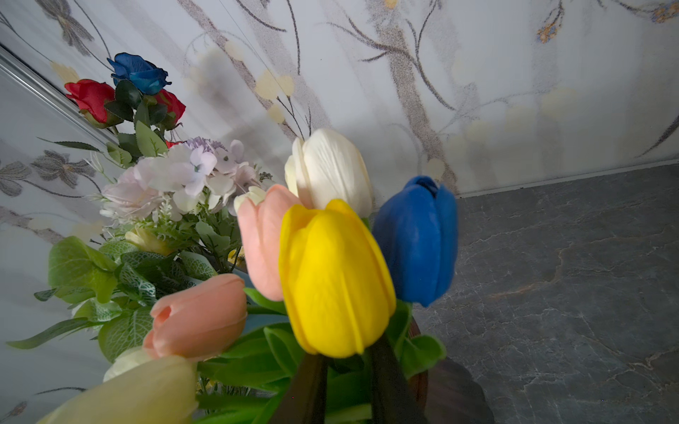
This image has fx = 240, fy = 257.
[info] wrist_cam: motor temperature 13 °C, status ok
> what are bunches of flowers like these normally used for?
they're normally used to decorate a room or given as a gift.
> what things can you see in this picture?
tulips, roses, pale blossoms, green leaves, a patterned wall and a grey marbled surface
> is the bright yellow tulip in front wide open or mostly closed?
it's mostly closed, with its petals wrapped together in a bud shape.
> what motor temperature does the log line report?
13 °C
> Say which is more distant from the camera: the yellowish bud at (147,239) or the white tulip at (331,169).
The yellowish bud.
